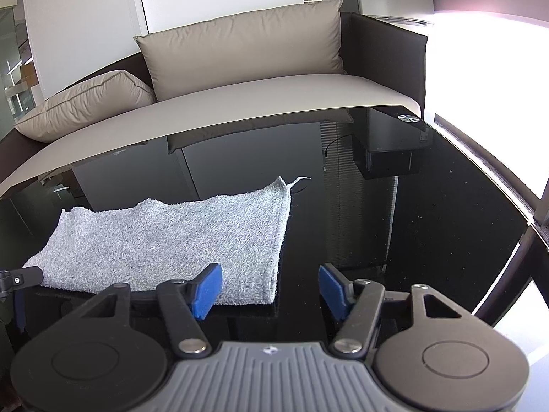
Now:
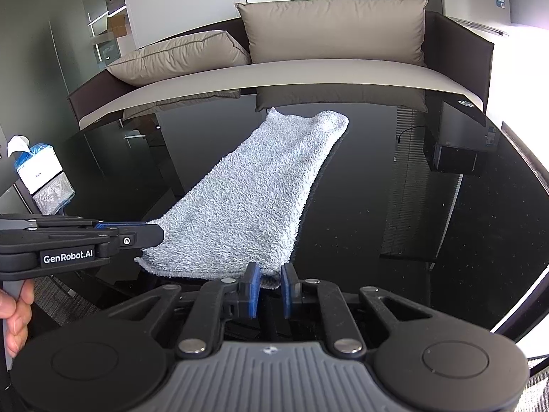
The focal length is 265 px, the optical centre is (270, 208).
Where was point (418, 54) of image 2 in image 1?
[336, 61]
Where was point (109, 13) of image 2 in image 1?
[24, 61]
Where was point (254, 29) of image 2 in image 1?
[155, 64]
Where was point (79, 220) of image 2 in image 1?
out of view
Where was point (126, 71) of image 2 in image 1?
[33, 128]
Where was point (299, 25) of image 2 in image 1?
[202, 51]
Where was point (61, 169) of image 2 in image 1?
out of view
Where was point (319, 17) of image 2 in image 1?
[223, 39]
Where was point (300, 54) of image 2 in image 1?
[205, 84]
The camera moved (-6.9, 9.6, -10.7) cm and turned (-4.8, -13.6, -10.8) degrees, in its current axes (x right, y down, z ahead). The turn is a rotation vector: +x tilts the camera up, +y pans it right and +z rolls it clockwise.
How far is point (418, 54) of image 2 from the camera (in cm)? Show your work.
In image 1: (336, 61)
Lens distortion: too large to triangulate
Depth by eye ≈ 100.4 cm
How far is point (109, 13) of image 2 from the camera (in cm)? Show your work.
In image 1: (24, 61)
Lens distortion: too large to triangulate
Depth by eye ≈ 244.4 cm
